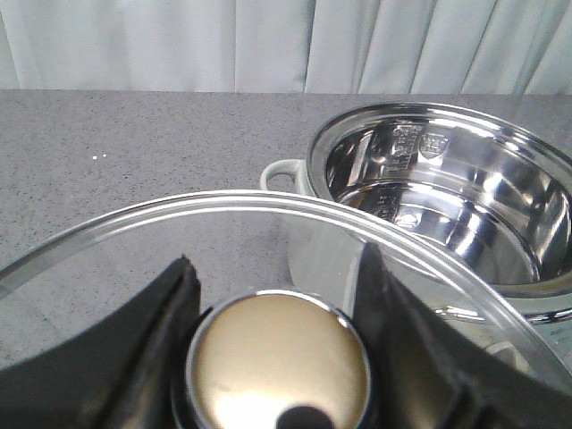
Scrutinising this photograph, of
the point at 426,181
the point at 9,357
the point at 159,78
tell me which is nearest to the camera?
the point at 9,357

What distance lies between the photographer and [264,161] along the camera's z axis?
1.890 feet

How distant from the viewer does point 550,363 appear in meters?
0.153

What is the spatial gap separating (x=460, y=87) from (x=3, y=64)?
72.9 cm

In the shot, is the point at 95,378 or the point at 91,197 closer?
the point at 95,378

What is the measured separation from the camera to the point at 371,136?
41.9cm

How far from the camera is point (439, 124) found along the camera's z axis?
0.433 metres

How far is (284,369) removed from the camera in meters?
0.093

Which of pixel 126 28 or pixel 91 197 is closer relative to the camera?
pixel 91 197

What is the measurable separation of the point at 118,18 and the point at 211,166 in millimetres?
262

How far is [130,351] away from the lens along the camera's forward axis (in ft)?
0.241

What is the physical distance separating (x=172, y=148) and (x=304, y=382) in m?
0.524

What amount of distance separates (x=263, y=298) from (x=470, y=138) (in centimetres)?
37.9

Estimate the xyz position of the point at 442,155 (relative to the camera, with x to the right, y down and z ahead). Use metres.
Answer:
(0.157, -0.040, 0.442)

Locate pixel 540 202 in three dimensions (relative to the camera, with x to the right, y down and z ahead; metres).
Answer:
(0.223, 0.007, 0.388)

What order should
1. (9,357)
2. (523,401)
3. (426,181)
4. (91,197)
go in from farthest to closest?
1. (91,197)
2. (426,181)
3. (9,357)
4. (523,401)

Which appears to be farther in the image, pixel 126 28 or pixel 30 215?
pixel 126 28

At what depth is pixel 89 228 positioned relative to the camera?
0.184m

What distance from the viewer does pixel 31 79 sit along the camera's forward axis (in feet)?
2.164

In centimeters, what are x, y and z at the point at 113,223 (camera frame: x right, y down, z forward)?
(-7.4, 1.2, 18.9)

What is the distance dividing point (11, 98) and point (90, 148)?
18.8 cm

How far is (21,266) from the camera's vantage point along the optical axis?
0.551ft

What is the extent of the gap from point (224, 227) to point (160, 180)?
11.3cm
